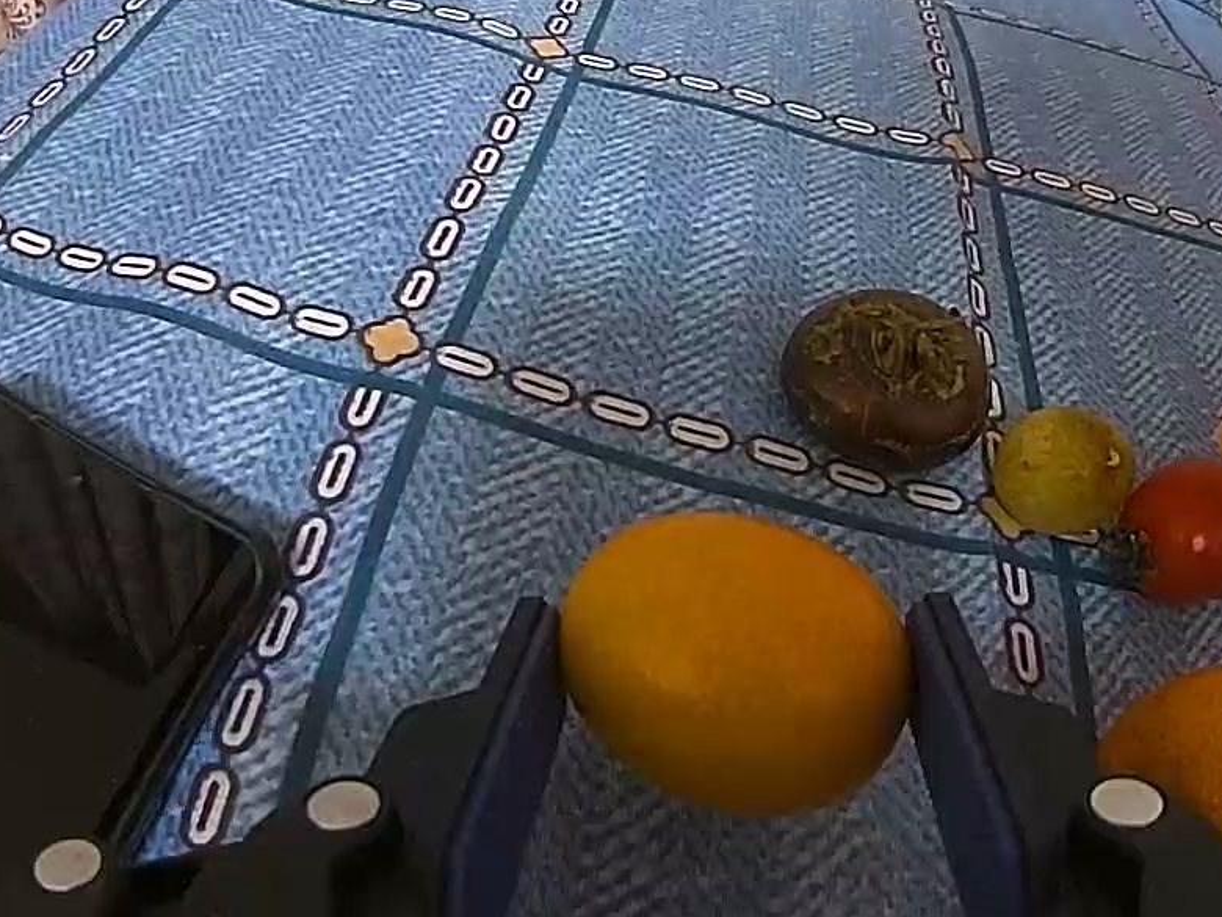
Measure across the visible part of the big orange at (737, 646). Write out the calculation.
Physical size ≈ 3.5 cm
Endpoints: (695, 806), (771, 522)
Size in pixels = √((771 − 695)² + (806 − 522)²) = 294 px
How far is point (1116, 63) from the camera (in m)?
0.356
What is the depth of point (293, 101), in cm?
22.5
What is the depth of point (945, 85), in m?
0.304
